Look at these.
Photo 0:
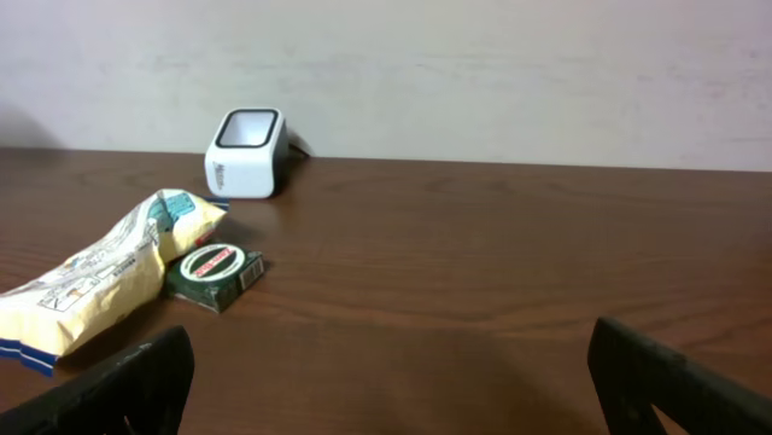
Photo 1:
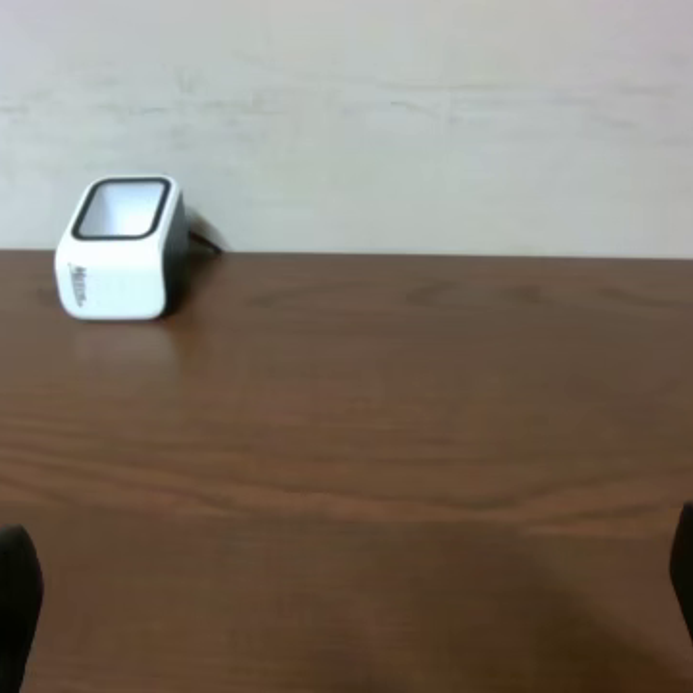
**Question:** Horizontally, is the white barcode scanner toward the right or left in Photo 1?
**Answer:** Left

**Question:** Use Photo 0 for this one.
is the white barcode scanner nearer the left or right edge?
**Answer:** Left

